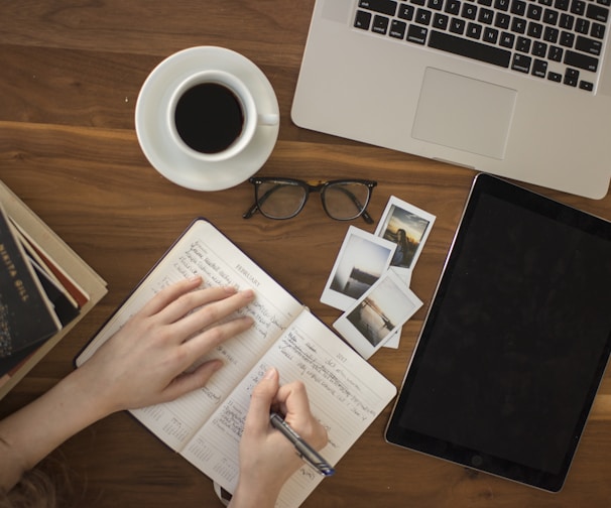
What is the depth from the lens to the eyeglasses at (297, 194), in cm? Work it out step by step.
Edge pixels: (254, 197), (370, 201)
Physical span across the line of sight ≈ 16.4 cm
Apparent span = √((370 − 254)² + (201 − 197)²) = 116 px
Focal length ≈ 560 px
Distance = focal length × physical span / apparent span = 560 × 16.4 / 116 = 79.2 cm
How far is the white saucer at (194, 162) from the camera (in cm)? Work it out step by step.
Edge pixels: (207, 46), (207, 192)
Physical span across the line of sight ≈ 18.1 cm
Apparent span = 192 − 46 = 146 px
Distance = focal length × physical span / apparent span = 560 × 18.1 / 146 = 69.4 cm
